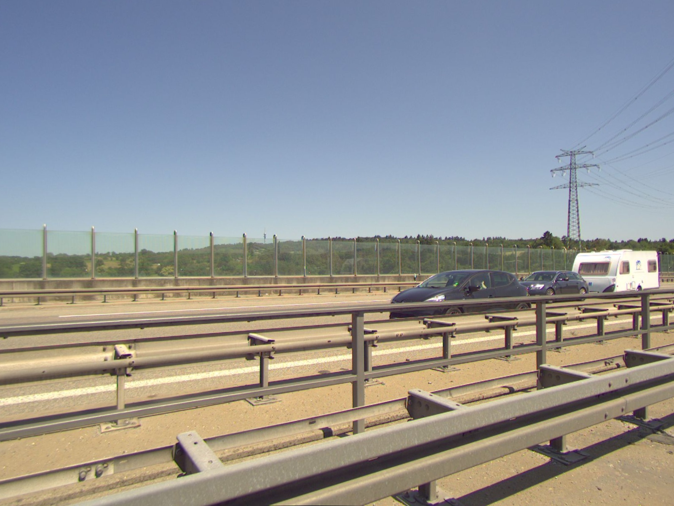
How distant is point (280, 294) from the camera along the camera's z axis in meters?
23.5

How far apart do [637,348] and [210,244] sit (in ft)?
66.8

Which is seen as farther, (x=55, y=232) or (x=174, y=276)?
(x=174, y=276)

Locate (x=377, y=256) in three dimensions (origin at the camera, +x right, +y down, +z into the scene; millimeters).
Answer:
(2859, 234, 29858)

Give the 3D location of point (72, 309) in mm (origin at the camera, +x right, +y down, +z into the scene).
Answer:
(-10472, 2129, 15812)

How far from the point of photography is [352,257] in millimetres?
28928

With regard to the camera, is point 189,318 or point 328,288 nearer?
point 189,318

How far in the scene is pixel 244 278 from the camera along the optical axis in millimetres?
24150

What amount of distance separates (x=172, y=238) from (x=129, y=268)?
2615mm

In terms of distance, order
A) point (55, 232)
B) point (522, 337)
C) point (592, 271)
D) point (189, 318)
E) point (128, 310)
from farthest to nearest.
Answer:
point (592, 271) → point (55, 232) → point (128, 310) → point (189, 318) → point (522, 337)

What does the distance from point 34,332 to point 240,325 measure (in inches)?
190

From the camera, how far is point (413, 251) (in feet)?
106

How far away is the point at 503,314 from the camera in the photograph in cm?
665

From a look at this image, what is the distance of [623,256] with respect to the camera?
23.8m

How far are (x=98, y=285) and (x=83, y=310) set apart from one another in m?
3.93

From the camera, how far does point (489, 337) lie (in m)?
8.37

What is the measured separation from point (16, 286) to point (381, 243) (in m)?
21.6

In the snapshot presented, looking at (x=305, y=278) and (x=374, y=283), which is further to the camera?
(x=374, y=283)

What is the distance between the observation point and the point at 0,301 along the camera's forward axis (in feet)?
57.6

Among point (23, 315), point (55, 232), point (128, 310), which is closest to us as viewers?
point (23, 315)

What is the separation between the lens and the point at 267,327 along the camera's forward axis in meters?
10.2

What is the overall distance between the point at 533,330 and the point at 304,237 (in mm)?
18461

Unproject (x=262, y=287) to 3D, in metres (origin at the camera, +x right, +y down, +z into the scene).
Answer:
(-4.55, 2.00, 24.78)
